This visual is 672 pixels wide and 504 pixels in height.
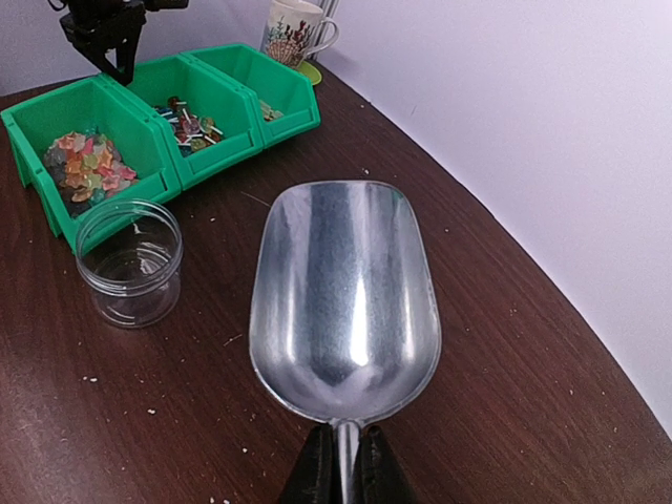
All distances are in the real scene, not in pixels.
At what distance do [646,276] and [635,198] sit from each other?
0.122 meters

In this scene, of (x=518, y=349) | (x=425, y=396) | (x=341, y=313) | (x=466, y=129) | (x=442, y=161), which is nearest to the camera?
(x=341, y=313)

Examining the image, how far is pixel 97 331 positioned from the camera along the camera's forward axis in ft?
0.750

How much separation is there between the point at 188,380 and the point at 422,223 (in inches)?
13.55

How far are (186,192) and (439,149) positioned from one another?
1.480ft

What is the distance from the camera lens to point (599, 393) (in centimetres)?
38.7

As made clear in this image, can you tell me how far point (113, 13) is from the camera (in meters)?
0.248

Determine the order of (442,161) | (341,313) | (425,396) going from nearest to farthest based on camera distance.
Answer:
(341,313) < (425,396) < (442,161)

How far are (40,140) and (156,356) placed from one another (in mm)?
276

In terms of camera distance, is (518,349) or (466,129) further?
(466,129)

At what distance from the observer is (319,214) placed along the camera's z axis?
0.132 meters

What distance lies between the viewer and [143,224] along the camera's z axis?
0.276 m

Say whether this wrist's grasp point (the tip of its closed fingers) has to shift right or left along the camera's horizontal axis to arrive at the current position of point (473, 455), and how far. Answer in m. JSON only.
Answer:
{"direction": "right", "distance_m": 0.120}

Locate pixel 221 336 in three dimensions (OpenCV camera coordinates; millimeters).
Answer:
(-97, 70, 271)

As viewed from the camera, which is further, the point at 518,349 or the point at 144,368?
the point at 518,349

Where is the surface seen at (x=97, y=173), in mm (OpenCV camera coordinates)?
(-252, -78, 302)

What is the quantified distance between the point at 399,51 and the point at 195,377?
0.636 m

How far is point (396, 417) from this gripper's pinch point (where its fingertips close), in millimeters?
212

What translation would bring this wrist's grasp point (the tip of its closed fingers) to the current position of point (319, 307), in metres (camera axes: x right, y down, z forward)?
(-0.008, -0.036, 0.019)

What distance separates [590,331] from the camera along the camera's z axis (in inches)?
18.52

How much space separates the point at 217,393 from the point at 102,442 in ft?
0.318

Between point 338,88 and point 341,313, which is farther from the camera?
point 338,88

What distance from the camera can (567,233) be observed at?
489 millimetres

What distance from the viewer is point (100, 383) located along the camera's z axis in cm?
20.6

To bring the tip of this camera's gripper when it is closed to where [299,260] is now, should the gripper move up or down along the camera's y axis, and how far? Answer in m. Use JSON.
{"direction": "up", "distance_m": 0.051}

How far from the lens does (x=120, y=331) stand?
23.7 cm

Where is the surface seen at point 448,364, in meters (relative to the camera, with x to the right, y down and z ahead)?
(0.108, 0.115, 0.333)
